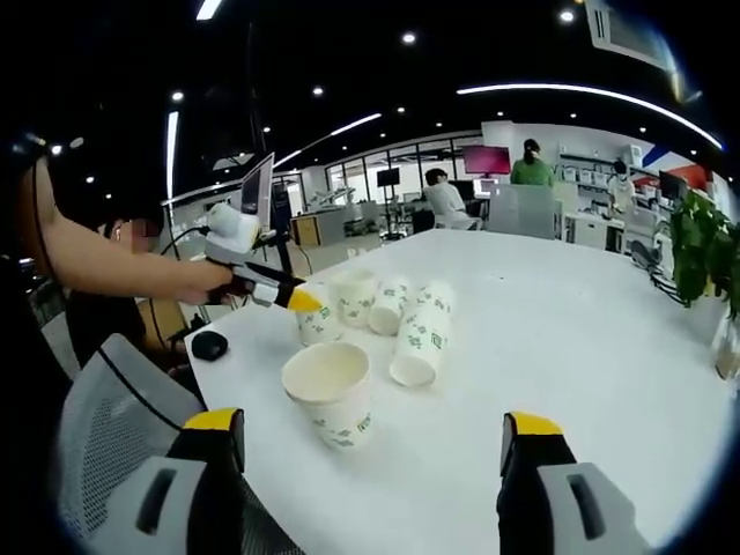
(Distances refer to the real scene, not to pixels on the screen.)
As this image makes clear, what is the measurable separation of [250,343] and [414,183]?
17.705 feet

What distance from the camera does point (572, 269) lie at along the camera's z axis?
0.519 metres

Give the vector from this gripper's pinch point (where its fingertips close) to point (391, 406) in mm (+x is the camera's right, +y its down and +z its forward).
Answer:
(10, 64, 120)

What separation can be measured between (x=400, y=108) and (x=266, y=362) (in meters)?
4.421

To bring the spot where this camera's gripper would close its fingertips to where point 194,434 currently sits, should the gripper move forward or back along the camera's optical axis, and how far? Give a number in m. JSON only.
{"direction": "back", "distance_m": 0.064}

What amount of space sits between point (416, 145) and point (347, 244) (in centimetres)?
283.7

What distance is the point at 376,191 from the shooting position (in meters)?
5.083

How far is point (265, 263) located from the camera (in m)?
0.356

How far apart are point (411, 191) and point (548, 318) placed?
17.393 ft

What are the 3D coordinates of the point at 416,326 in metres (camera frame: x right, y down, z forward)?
(0.051, 0.033, 0.274)

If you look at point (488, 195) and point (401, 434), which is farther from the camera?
point (488, 195)

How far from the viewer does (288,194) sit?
4.755 metres

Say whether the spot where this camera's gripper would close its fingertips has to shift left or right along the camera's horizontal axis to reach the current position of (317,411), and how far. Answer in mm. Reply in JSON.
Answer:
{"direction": "left", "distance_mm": 51}

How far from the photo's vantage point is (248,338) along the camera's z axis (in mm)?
428

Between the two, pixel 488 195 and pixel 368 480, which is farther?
pixel 488 195

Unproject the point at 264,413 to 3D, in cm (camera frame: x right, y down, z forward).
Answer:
(-12.9, 13.9, 25.0)

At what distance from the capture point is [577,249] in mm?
697

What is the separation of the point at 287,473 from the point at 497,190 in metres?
1.731

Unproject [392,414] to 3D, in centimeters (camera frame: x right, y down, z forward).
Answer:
(2.2, 12.4, 23.7)

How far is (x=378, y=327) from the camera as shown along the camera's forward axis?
14.83 inches

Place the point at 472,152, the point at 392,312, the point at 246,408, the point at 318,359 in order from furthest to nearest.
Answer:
1. the point at 472,152
2. the point at 392,312
3. the point at 246,408
4. the point at 318,359

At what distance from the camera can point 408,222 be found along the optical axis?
478.8cm

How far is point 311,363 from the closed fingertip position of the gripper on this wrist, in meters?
0.093

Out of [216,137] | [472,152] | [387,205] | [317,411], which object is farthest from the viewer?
[387,205]

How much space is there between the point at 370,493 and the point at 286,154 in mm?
5920

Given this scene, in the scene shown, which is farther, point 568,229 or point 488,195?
point 488,195

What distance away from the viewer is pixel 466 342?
33.1 centimetres
